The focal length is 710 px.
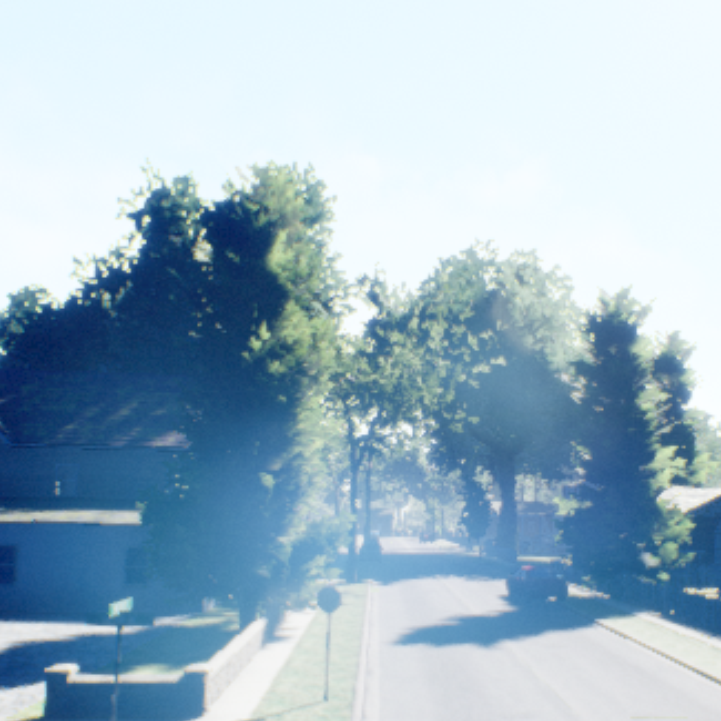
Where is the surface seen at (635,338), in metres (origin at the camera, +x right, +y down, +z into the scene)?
(13.95, -1.06, 34.91)

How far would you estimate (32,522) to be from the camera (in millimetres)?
28781

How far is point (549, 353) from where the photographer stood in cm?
6635

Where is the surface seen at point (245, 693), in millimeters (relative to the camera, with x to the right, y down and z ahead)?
(-2462, 7185, 14878)

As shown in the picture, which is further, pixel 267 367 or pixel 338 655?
pixel 267 367

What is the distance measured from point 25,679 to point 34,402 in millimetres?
23074

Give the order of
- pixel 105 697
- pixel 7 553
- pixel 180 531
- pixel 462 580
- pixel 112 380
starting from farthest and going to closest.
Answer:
pixel 462 580 > pixel 112 380 > pixel 7 553 > pixel 180 531 > pixel 105 697

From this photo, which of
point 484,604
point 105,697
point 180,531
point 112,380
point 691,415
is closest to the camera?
point 105,697

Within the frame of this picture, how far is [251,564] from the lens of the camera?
22.1 meters

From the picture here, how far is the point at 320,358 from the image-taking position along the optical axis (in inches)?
1008

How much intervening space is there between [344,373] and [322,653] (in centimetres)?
2352

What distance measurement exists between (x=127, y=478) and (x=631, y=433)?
2380 centimetres

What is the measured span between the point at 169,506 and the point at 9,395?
743 inches

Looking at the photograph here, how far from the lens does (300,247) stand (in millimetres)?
26928

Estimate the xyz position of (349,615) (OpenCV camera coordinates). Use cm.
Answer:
(-40, 990, 2662)

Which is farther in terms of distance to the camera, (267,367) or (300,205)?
(300,205)

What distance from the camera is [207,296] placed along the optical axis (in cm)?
2496

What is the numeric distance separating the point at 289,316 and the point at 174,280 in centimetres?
3045

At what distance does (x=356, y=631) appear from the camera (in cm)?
2298

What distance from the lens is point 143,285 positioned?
52.0m

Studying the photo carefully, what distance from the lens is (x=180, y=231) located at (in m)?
50.9

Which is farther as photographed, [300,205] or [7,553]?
[7,553]

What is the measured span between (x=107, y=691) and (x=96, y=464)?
22314mm
